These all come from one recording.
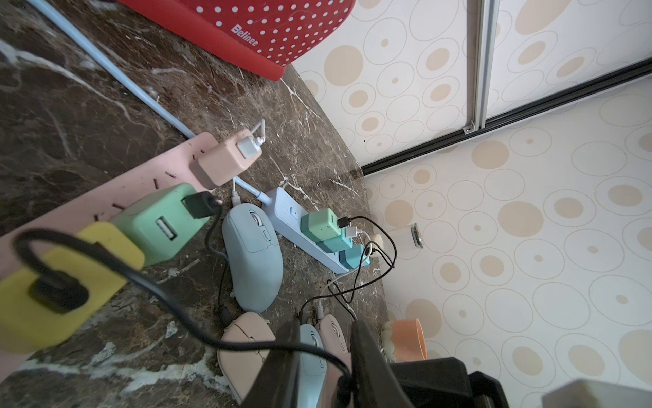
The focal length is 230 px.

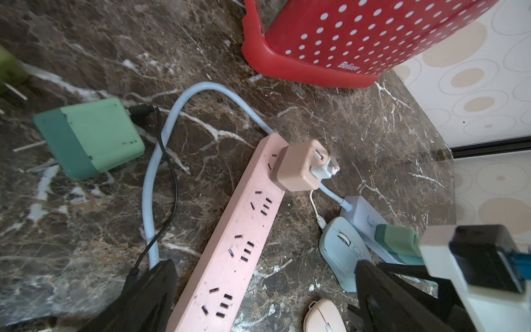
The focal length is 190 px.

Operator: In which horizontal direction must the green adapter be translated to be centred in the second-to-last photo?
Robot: right
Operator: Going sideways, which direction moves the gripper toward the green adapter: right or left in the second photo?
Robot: left
